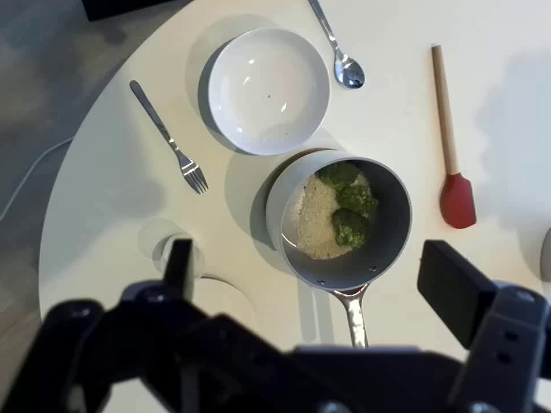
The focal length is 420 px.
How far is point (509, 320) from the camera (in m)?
0.10
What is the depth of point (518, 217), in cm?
82.1
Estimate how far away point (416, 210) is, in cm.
77.7
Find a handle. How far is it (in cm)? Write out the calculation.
Position in the image: (441, 85)
Endpoints: (434, 46), (453, 174)
Size in pixels = √((453 - 434)² + (174 - 46)²) = 129 px
Physical size ≈ 22.6 cm
Depth = focal length × physical size / size in pixels = 420 × 22.6 / 129 = 73.6 cm
